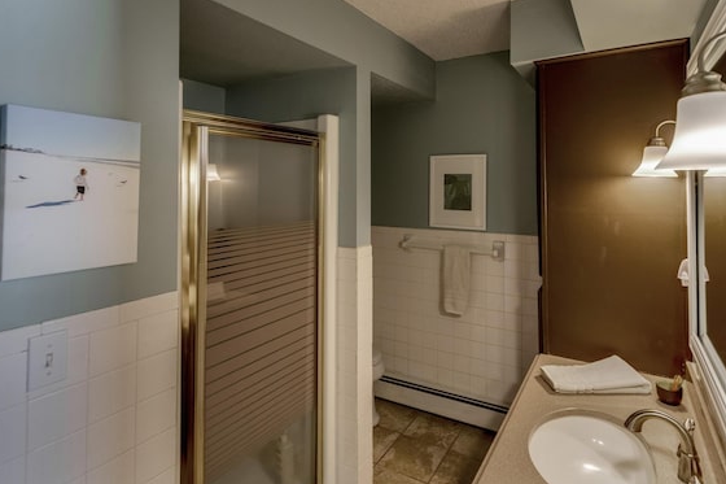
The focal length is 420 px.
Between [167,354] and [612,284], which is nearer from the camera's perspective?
[167,354]

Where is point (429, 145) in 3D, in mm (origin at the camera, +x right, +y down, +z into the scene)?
(457, -655, 2823)

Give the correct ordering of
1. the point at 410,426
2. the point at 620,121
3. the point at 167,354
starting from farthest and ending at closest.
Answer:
the point at 410,426, the point at 620,121, the point at 167,354

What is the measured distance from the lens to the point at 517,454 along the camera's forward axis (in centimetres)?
115

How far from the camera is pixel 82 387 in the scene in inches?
41.6

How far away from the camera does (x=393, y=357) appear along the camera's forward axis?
309cm

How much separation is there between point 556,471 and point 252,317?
1158mm

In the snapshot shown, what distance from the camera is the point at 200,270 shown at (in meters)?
1.42

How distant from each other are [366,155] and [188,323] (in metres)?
1.12

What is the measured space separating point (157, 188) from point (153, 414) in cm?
64

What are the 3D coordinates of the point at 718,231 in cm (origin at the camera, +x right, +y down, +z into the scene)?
(97, -3, 111)

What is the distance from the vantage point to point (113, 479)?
113cm

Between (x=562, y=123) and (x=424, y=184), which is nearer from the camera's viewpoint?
(x=562, y=123)

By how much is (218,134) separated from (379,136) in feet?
5.67

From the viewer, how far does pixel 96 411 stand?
42.9 inches

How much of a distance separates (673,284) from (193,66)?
2379 millimetres

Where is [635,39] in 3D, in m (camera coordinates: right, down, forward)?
(1.10, -0.81, 1.63)

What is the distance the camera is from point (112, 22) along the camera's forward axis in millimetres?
1076

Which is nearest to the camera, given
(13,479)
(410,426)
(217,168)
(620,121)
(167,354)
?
(13,479)

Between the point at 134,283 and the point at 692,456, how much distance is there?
4.78 feet

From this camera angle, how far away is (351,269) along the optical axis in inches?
80.1

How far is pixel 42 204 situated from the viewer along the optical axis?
0.96 meters

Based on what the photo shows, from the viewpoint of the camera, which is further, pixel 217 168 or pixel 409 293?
pixel 409 293
